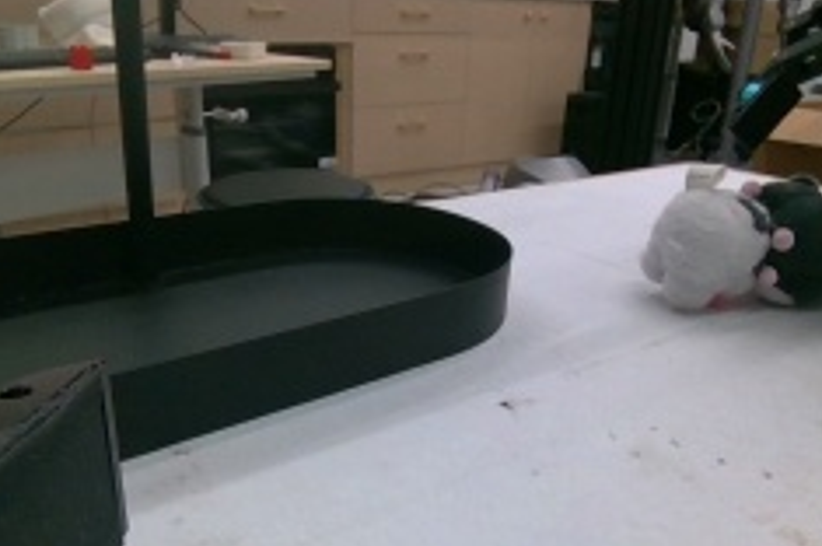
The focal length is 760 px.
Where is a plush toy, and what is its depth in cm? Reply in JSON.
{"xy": [764, 239], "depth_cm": 34.8}
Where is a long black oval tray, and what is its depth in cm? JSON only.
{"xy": [246, 309], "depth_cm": 35.0}
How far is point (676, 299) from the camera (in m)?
0.364
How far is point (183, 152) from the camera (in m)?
1.964
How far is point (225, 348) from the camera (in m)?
0.243
